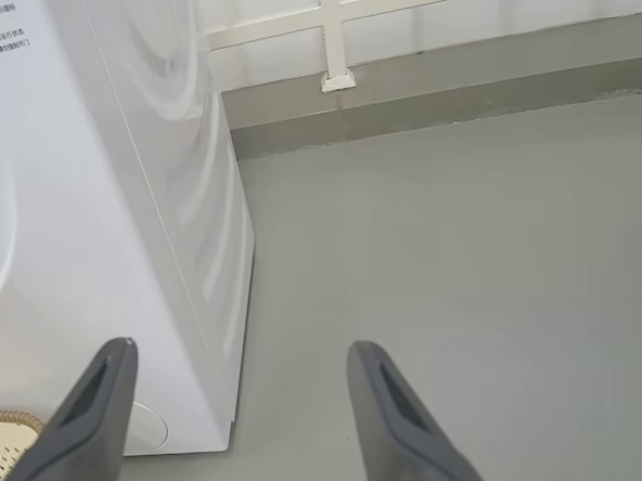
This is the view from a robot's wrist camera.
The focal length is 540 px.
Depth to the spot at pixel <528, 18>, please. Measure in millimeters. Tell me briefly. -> Somewhere near 1260 mm.
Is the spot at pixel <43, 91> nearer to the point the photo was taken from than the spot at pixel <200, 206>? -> yes
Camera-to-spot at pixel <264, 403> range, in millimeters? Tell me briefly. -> About 613 mm.
